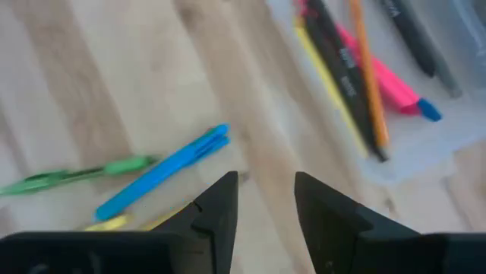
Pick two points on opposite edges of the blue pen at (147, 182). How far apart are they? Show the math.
Real size ≈ 13.3 cm
Opposite edges: (95, 216), (228, 131)
Size in pixels = √((228 − 95)² + (216 − 131)²) = 158 px
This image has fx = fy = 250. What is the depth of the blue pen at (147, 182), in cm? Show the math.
Depth = focal length × real size / size in pixels = 250 × 13.3 / 158 = 21.0 cm
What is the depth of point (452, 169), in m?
0.227
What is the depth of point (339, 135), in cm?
22.5
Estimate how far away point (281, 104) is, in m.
0.226
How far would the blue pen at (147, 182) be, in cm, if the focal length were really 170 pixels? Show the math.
Depth = focal length × real size / size in pixels = 170 × 13.3 / 158 = 14.3 cm
